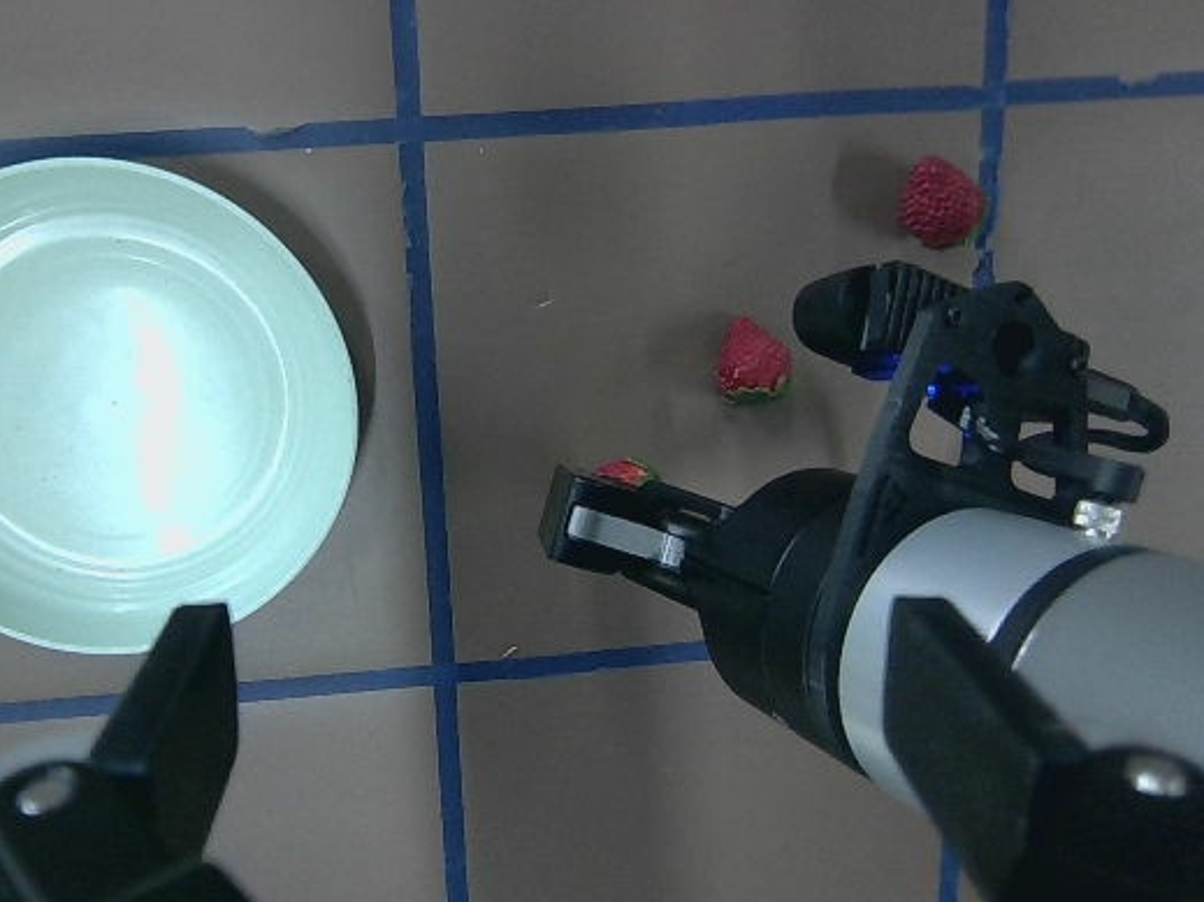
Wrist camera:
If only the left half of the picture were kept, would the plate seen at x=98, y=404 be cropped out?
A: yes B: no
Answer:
B
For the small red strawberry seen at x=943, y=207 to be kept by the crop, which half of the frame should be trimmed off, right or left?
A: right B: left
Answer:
B
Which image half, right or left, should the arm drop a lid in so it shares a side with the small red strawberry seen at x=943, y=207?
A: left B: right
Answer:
B
